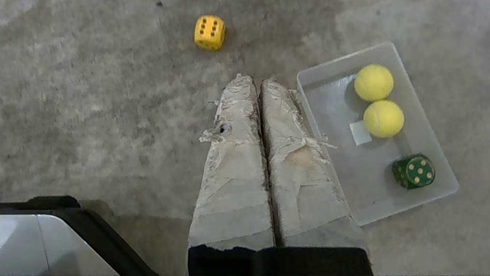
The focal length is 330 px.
**Question:** If a tool must reach the chunky yellow die at pixel (210, 25) from the side not facing the dark green die at pixel (414, 172), is that left or right, from the camera's view?
**Answer:** left

**Question:** After turning this image a quarter turn counterclockwise, is the chunky yellow die at pixel (210, 25) below or above the fuzzy yellow-green tennis ball at pixel (375, 82)?
**Answer:** below

**Question:** If you slide a sheet of paper down over the printed photo from its top edge, which of the dark green die at pixel (414, 172) or the fuzzy yellow-green tennis ball at pixel (375, 82) gets hidden first?
**Answer:** the fuzzy yellow-green tennis ball

